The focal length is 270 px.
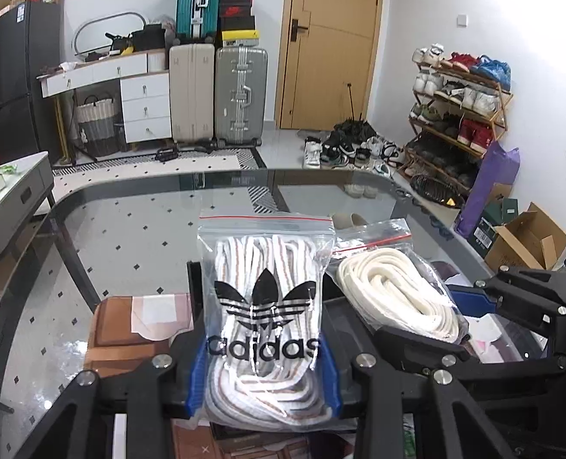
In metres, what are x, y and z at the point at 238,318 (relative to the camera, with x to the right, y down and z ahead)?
(-0.017, 0.035, 0.099)

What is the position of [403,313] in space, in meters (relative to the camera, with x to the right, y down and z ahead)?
(0.070, 0.047, 0.135)

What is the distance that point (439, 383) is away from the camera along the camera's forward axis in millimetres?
63

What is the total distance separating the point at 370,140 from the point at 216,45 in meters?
1.353

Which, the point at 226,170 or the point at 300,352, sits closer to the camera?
the point at 300,352

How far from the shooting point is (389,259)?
6.59 inches

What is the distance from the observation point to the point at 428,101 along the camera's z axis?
1541 mm

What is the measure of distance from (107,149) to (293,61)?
1660mm

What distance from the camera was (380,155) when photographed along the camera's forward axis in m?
1.929

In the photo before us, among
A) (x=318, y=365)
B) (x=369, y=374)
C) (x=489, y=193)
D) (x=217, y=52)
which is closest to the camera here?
(x=369, y=374)

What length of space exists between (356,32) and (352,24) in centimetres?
8.6

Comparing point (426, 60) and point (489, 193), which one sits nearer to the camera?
point (489, 193)

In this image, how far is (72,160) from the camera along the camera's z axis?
1.488 m

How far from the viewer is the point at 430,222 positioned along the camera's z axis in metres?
0.434

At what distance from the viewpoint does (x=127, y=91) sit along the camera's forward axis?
1.353m

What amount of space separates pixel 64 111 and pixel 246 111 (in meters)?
1.481

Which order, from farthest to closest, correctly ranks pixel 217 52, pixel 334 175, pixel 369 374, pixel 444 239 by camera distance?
pixel 217 52, pixel 334 175, pixel 444 239, pixel 369 374

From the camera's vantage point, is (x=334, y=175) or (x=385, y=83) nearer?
(x=334, y=175)

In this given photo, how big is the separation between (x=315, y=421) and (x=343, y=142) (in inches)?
78.36

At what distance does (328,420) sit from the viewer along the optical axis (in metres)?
0.081

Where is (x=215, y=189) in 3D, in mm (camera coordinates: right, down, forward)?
(-120, -73, 462)

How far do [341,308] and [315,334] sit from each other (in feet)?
0.173

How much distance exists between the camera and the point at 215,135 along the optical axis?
1757 mm
